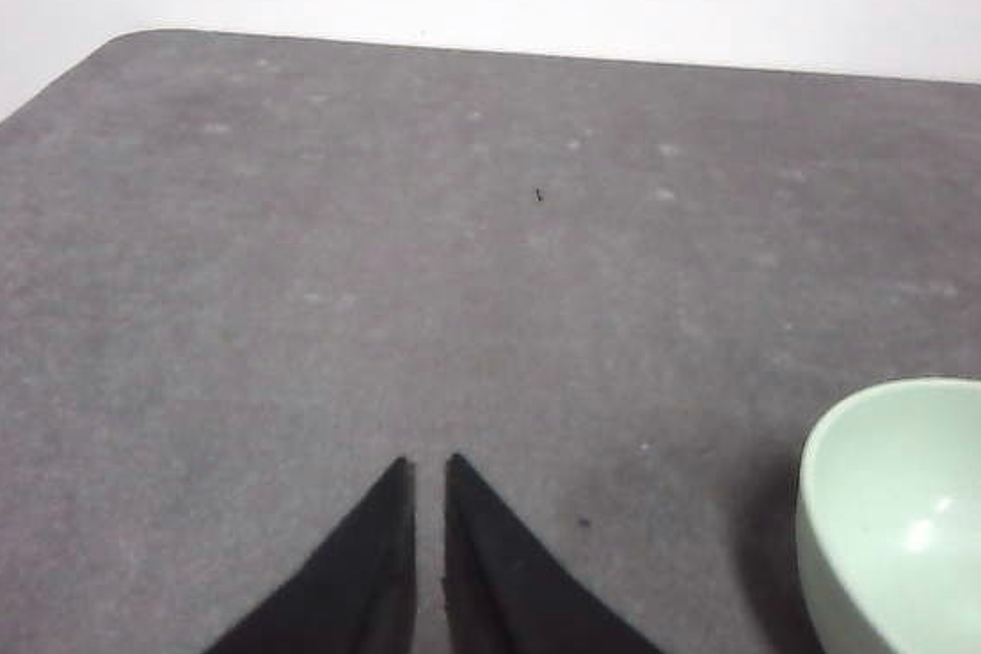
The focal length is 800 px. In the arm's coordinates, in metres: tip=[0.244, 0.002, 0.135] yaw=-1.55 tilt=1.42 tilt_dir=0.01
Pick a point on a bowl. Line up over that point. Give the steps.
Bowl: pixel (893, 462)
Going straight down, the gripper lands: below the picture
Gap right in the picture ~ 0.151 m
Gap up in the picture ~ 0.107 m
Picture right, in the arm's axes = (cos(yaw), sin(yaw)) = (cos(-1.55), sin(-1.55)) = (0.021, -1.000)
Picture up, in the arm's axes = (-sin(yaw), cos(yaw)) = (1.000, 0.021)
Move = gap right * picture right + gap up * picture up = 0.151 * (0.021, -1.000) + 0.107 * (1.000, 0.021) = (0.110, -0.149) m
Goal = tip + move = (0.244, 0.002) + (0.110, -0.149) = (0.354, -0.147) m
Distance to move = sqrt(0.110**2 + (-0.149)**2) = 0.185 m
Already lined up (within 0.02 m)? 0.185 >= 0.02, so no
